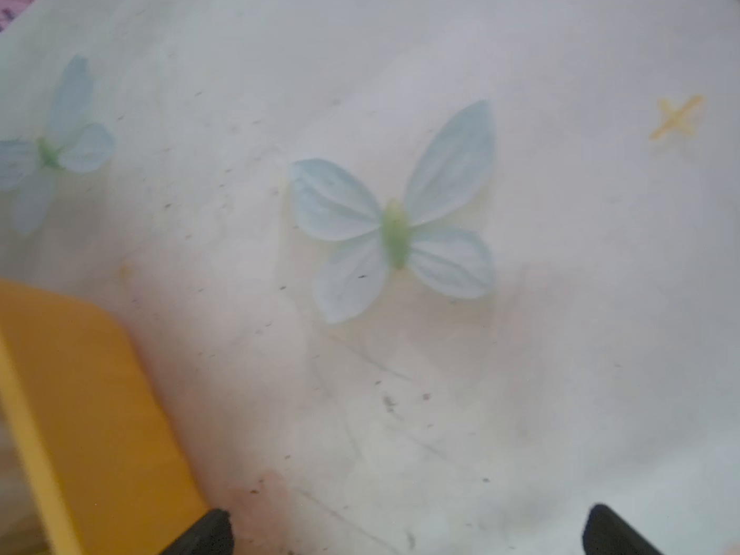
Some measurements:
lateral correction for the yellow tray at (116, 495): left
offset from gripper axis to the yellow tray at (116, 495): left: 10.7 cm, down: 2.4 cm
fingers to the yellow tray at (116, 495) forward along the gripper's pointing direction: 2.6 cm
